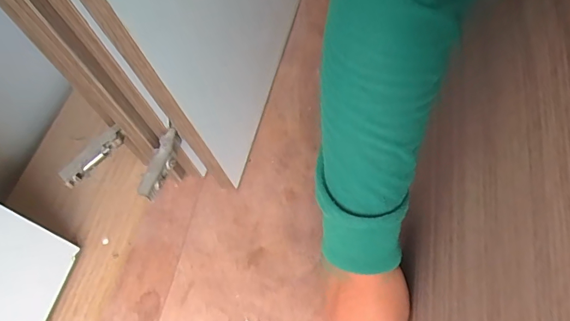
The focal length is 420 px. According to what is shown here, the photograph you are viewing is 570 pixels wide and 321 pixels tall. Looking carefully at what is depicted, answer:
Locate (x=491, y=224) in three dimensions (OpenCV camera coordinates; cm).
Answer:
(12.9, 4.0, 26.3)

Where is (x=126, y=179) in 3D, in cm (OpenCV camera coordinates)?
(-20.2, 2.4, 53.7)

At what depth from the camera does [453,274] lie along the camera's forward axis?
0.30 metres

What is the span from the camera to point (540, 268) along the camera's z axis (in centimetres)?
20.4

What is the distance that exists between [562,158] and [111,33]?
296 millimetres

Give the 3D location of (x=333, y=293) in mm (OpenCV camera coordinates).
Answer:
(44, 119, 375)

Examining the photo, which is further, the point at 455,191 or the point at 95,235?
the point at 95,235

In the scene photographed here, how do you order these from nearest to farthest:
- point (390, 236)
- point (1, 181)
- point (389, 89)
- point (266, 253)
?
1. point (389, 89)
2. point (390, 236)
3. point (266, 253)
4. point (1, 181)

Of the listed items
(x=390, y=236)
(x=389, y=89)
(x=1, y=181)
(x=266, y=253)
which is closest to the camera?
(x=389, y=89)

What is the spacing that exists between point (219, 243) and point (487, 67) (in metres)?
0.33

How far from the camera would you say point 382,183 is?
330 mm

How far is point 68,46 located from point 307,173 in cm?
30.8

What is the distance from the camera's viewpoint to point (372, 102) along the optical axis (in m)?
0.30

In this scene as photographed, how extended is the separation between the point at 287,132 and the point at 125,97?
231 millimetres

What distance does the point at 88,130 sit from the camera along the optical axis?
568mm

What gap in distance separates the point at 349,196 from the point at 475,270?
0.352ft

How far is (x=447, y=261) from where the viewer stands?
0.31m

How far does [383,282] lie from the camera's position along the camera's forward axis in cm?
35.4

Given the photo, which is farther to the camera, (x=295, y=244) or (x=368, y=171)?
(x=295, y=244)

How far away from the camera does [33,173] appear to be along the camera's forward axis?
539 millimetres

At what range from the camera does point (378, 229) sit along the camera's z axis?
0.34 m
